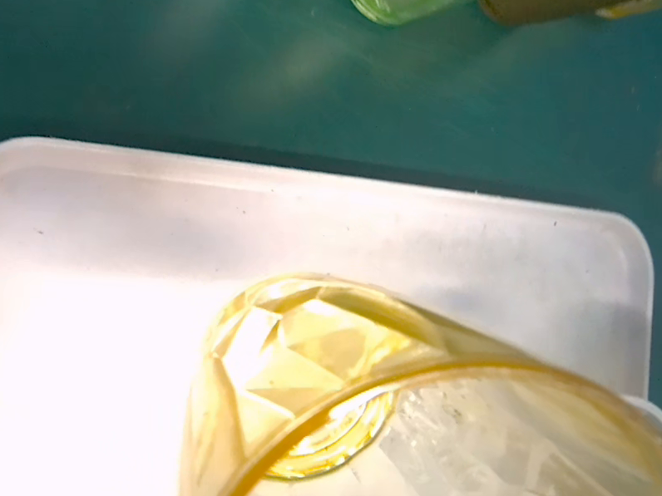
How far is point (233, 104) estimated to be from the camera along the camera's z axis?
258 millimetres

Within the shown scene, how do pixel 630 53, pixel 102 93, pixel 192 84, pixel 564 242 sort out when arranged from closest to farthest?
pixel 102 93, pixel 192 84, pixel 564 242, pixel 630 53

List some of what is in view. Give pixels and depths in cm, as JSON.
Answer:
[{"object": "flat pale pink-lilac tray", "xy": [75, 377], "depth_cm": 21.7}]

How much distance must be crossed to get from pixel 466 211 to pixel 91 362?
208mm

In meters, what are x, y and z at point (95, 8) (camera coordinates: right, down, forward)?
(-0.102, -0.097, 0.223)

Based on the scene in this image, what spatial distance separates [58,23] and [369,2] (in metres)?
0.15

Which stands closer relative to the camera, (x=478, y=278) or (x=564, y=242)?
(x=478, y=278)

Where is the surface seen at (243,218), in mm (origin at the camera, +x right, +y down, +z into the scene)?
(-42, -12, 257)

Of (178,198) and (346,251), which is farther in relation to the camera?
(346,251)

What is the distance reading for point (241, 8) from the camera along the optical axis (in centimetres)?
25.9

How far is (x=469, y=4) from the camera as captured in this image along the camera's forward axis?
0.33 m

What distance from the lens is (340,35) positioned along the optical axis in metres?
0.29

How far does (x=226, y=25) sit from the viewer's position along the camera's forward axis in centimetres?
25.6

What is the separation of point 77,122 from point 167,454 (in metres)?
0.14

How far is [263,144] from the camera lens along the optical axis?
26.6 centimetres

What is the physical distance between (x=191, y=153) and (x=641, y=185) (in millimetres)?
285

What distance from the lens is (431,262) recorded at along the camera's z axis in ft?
1.03

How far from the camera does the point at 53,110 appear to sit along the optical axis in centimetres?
21.4
